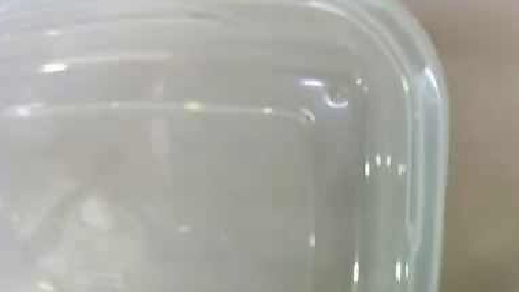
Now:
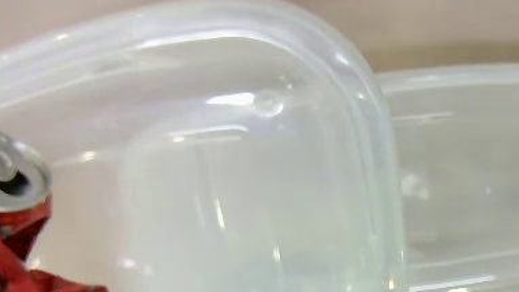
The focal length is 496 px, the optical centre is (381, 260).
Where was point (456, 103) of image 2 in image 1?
out of view
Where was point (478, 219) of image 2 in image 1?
out of view
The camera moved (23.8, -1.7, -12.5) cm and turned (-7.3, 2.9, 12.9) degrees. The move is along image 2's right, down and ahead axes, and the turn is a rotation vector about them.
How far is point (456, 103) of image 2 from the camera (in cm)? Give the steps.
In image 1: out of view, so can't triangulate
Depth: about 31.7 cm
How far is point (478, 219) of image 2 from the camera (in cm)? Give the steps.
In image 1: out of view, so can't triangulate
Depth: about 36.3 cm
